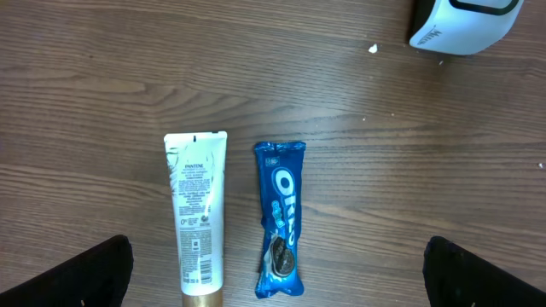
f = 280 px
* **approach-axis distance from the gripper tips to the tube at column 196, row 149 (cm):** 23.5
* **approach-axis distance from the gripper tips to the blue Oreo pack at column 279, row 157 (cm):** 22.3
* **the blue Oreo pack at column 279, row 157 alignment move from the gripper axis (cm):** right: 0.5; down: 7.5
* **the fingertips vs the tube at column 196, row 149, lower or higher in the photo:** lower
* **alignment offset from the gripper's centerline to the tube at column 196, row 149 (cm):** left: 9.5; down: 7.1
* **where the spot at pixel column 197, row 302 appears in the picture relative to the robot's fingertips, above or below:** below
